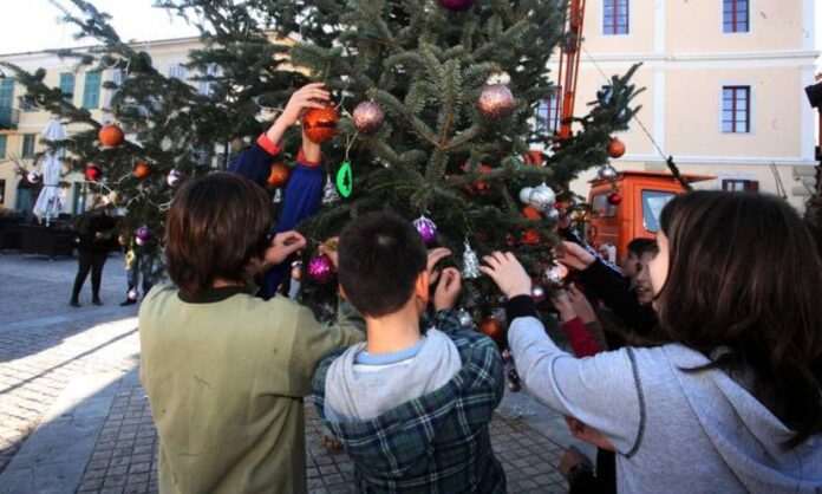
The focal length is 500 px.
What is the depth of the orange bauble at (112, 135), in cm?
280.7
